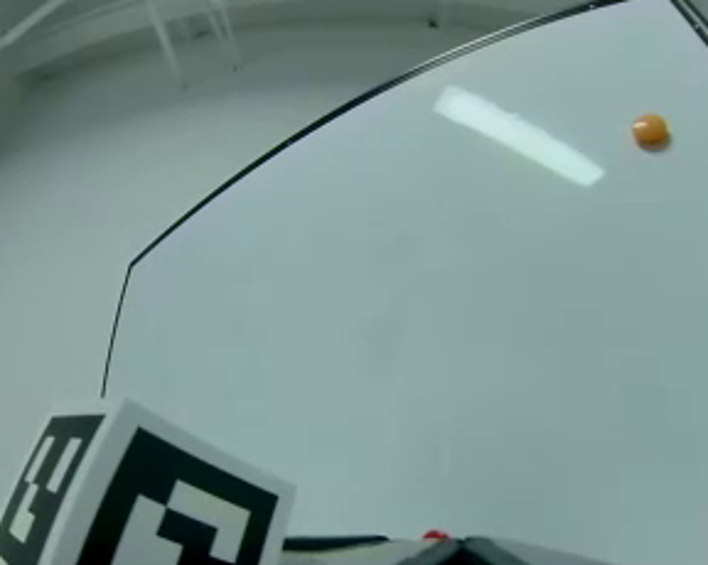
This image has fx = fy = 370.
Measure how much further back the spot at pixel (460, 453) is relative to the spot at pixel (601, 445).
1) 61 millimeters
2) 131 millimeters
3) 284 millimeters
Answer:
1) 61 millimeters
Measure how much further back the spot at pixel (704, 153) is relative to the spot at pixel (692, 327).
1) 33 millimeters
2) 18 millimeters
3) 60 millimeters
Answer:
1) 33 millimeters
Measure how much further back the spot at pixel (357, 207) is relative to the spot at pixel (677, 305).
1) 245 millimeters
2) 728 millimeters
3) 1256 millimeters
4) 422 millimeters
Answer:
1) 245 millimeters
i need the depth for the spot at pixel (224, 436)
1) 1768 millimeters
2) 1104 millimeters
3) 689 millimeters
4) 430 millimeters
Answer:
4) 430 millimeters
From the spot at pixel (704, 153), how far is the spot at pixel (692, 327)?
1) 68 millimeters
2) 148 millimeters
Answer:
2) 148 millimeters
